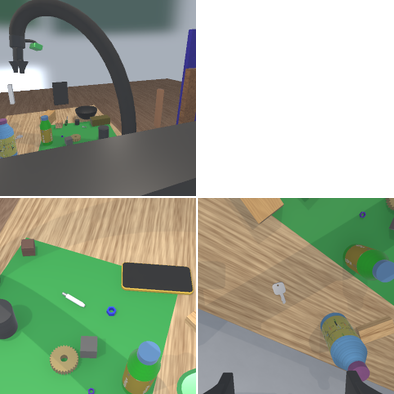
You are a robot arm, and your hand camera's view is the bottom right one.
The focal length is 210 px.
Looking at this photo, what's the depth of the nut at pixel (364, 214), in inches? Just the number.
15.2
When you look at this picture and think about how far things are from the camera, which would you say is nearer, the key at pixel (279, 290) or the bottle at pixel (345, 344)?
bottle
What's the length of the vector from the nut at pixel (364, 214) to the surface at (338, 320), in inches? Just the number.
8.1
From the viewpoint of this shot, is the surface at (210, 252) under 10 inches away? Return a boolean.
False
Which one is more in the foreground, the surface at (275, 231) or the surface at (203, 373)?
surface at (275, 231)
Camera-to-surface at (228, 199) range, in inches? Just the number.
14.2
Between the bottle at pixel (345, 344) and the key at pixel (279, 290), how far is it, in inches? Just the number.
6.5
Estimate depth: the surface at (338, 320). Give it in inches. Just the number.
16.6
